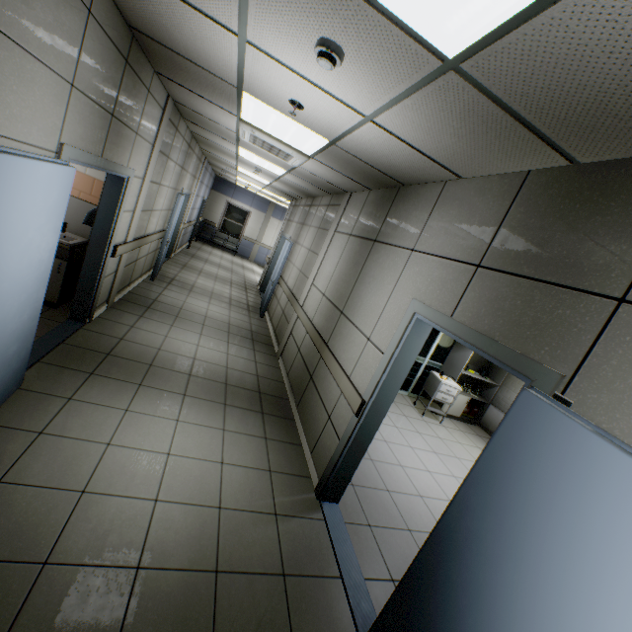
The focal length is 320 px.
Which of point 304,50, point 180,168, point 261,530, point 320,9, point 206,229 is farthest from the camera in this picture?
point 206,229

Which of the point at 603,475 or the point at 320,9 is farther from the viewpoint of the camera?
the point at 320,9

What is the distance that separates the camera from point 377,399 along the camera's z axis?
2889mm

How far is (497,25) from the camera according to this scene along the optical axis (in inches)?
46.9

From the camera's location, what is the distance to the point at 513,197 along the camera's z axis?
7.20 feet

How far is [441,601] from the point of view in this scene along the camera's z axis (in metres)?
1.59

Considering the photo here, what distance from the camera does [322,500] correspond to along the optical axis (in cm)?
312

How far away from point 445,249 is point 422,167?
0.83 meters

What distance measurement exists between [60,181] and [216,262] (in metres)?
10.7

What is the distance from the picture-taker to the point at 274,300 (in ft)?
27.1

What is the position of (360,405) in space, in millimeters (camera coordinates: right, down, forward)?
(421, 838, 2963)

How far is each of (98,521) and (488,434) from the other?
7369 millimetres

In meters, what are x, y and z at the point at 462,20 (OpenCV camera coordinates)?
(0.57, -1.16, 1.24)

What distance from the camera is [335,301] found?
14.7 feet

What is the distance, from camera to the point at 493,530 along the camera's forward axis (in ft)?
4.87

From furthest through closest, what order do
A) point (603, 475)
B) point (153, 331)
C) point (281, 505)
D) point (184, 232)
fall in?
1. point (184, 232)
2. point (153, 331)
3. point (281, 505)
4. point (603, 475)

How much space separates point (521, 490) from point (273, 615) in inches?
70.8

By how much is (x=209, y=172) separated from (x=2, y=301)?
11951 millimetres

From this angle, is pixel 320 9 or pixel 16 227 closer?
pixel 320 9

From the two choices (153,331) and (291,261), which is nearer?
(153,331)

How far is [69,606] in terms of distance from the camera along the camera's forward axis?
1.70m

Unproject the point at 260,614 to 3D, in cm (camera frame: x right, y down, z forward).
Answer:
(-36, 193, 204)

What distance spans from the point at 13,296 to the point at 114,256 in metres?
2.42
